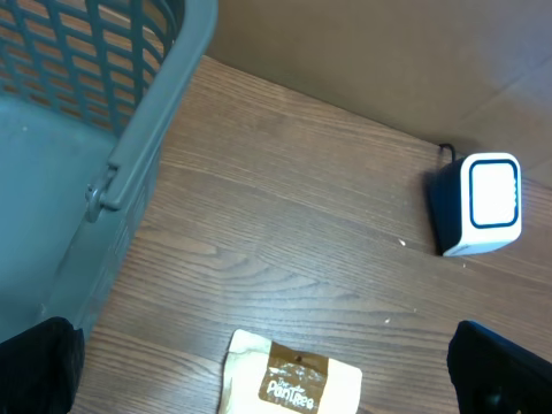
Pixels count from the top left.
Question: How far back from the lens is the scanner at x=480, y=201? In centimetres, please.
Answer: 47.2 centimetres.

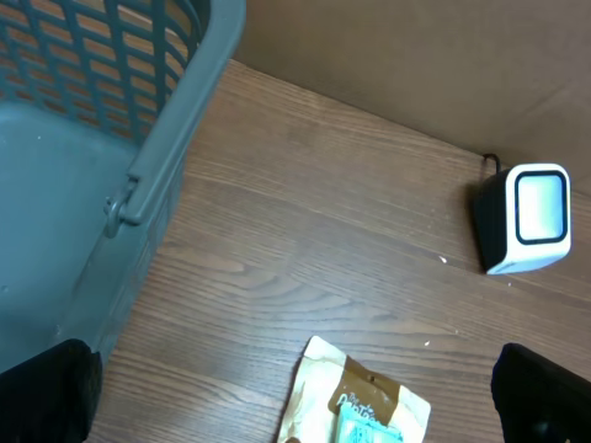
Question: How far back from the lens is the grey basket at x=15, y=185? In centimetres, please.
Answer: 40.4 centimetres.

